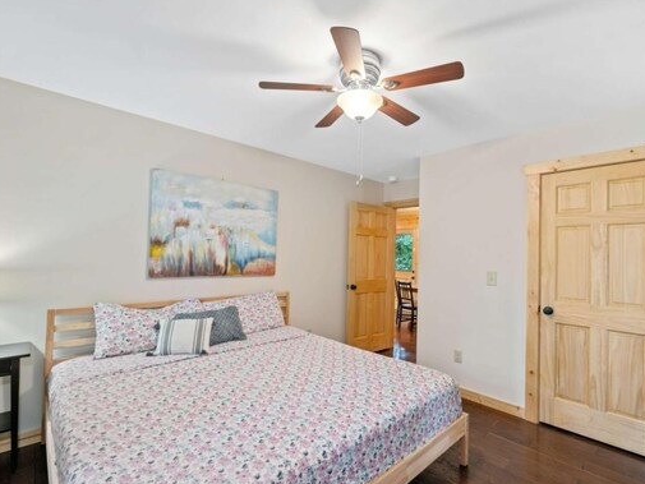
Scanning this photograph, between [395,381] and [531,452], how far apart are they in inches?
47.8

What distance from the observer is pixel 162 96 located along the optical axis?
251cm

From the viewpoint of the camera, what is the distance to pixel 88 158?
2681mm

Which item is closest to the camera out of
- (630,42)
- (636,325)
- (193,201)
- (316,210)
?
(630,42)

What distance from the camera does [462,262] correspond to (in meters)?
3.22

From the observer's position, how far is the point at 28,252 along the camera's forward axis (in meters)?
2.45

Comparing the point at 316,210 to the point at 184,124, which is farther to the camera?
the point at 316,210

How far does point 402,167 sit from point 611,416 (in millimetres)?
3016

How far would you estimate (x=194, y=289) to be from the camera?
10.4 feet

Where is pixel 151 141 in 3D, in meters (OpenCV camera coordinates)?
(-1.43, -0.85, 2.96)

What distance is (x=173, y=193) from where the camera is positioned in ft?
9.96

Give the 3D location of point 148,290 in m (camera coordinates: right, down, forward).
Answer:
(-1.45, 0.41, 2.93)

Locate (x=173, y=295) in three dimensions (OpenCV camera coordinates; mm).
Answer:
(-1299, 475, 3042)

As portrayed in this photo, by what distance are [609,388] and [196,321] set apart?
308 centimetres

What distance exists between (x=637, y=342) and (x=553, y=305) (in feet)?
1.81

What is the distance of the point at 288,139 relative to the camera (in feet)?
10.8

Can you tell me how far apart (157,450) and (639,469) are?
2.84 m

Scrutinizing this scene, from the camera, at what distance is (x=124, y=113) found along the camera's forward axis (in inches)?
112

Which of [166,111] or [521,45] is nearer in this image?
[521,45]

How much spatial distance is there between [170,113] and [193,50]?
3.33 feet

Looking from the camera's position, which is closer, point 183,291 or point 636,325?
point 636,325

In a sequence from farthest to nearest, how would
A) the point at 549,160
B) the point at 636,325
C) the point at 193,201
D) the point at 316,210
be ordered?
the point at 316,210 → the point at 193,201 → the point at 549,160 → the point at 636,325

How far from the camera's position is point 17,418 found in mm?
2143
